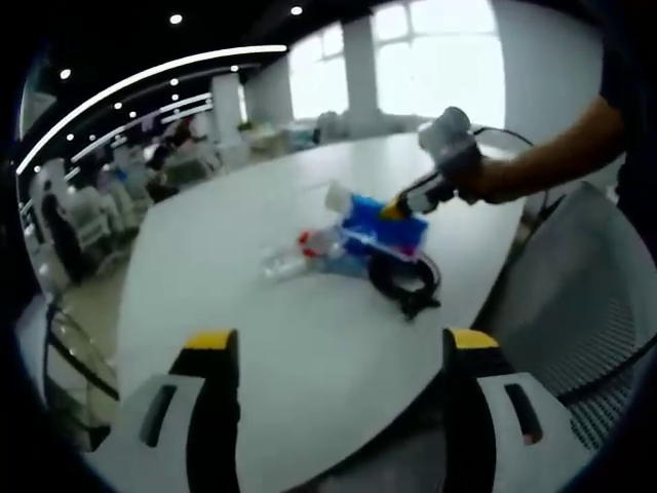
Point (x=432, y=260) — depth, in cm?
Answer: About 35.0 cm.
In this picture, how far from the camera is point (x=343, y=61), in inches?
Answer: About 100.8 in.
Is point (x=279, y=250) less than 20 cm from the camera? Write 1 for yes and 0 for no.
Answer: 0
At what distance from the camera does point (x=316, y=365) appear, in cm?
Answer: About 21.7 cm.
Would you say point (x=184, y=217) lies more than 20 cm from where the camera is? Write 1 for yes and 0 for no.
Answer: 1
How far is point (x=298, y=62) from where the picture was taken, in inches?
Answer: About 131.2 in.
